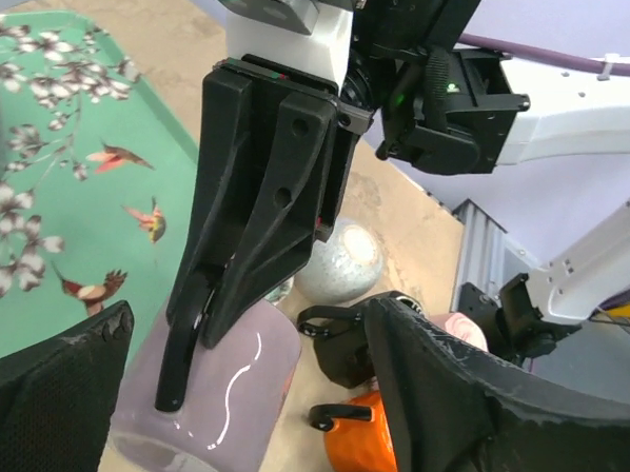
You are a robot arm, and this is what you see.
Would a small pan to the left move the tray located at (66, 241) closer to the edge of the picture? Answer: no
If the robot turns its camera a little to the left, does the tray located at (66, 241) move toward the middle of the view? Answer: yes
